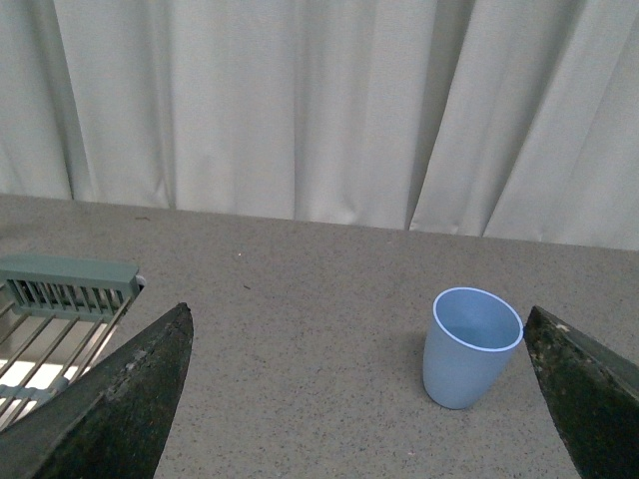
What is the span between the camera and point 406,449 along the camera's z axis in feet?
1.173

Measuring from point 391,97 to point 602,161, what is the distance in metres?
0.334

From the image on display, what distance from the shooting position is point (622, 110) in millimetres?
549

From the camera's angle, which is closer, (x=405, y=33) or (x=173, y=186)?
(x=405, y=33)

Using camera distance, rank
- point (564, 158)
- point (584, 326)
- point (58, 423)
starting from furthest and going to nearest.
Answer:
point (564, 158)
point (584, 326)
point (58, 423)

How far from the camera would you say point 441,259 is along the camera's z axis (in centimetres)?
60.8

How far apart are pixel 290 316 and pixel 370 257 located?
17.4cm

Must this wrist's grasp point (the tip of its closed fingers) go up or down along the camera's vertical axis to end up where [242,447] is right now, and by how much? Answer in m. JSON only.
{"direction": "down", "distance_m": 0.159}

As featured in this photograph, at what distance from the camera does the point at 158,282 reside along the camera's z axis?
52.7 cm

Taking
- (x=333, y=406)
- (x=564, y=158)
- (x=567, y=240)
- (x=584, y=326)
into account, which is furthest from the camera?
(x=567, y=240)

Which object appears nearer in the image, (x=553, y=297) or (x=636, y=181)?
(x=553, y=297)

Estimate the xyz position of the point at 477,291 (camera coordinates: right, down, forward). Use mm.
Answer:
(153, 45, 384)

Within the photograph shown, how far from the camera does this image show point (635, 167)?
0.589 meters

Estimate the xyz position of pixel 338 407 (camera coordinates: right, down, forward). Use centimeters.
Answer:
(1.9, 15.8, 38.7)

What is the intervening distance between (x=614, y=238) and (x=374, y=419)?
0.551 metres

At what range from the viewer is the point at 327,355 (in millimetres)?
438

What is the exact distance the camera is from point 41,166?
660 mm

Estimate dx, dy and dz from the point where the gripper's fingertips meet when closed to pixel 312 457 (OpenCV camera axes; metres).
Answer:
(-0.016, 0.166, 0.243)

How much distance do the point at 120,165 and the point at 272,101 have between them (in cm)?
28.1

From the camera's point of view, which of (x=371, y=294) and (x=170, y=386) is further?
(x=371, y=294)

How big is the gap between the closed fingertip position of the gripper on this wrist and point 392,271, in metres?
0.482

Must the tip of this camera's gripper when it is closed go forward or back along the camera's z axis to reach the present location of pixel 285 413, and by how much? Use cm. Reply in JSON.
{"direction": "forward", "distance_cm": 27.6}

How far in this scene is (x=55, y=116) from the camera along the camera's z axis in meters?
0.626

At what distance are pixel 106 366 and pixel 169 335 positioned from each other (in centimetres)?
1.4

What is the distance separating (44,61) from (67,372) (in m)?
0.457

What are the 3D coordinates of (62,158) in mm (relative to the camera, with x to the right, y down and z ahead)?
(-431, -146, 663)

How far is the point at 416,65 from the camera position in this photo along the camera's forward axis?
533 mm
